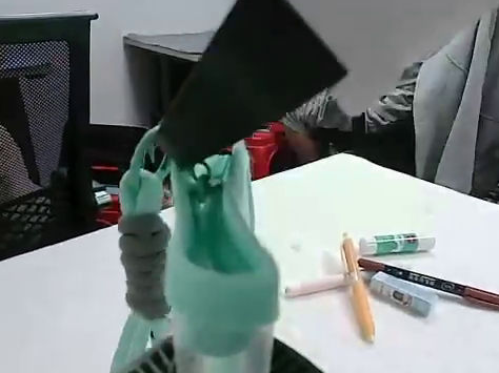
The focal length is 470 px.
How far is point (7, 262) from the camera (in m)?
0.499
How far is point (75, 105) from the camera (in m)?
0.684
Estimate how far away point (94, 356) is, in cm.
37.1
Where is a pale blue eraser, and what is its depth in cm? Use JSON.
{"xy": [407, 294], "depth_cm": 40.6}
